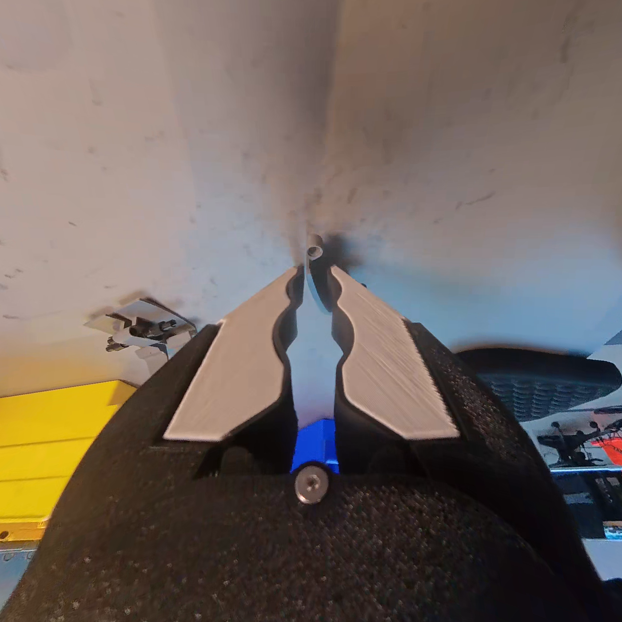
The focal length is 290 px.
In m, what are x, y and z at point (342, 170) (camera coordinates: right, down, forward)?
(0.012, -0.055, 0.111)

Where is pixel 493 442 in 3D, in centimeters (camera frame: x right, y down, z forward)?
(3.9, 2.8, 6.3)

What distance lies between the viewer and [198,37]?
7.9cm

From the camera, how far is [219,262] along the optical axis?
153 millimetres

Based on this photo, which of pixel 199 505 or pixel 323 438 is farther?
pixel 323 438

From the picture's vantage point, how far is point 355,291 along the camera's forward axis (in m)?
0.112

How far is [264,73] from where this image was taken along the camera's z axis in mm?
86

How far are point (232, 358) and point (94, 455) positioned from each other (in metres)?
0.035

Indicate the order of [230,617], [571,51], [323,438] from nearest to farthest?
[230,617], [571,51], [323,438]

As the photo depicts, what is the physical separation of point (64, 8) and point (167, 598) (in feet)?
0.429

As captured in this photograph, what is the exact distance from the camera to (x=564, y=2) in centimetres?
7.1

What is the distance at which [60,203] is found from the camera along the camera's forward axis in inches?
4.88

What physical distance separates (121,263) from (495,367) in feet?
0.847

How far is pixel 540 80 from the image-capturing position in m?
0.085

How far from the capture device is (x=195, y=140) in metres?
0.102

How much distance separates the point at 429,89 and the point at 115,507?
132 mm

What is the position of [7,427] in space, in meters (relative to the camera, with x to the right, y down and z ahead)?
(-0.267, 0.102, 0.274)

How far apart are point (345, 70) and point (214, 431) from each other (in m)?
0.105

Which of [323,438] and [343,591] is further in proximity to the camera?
[323,438]

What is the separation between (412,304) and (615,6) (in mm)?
135

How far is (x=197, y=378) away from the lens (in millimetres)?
79

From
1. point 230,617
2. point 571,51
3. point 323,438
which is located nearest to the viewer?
point 230,617
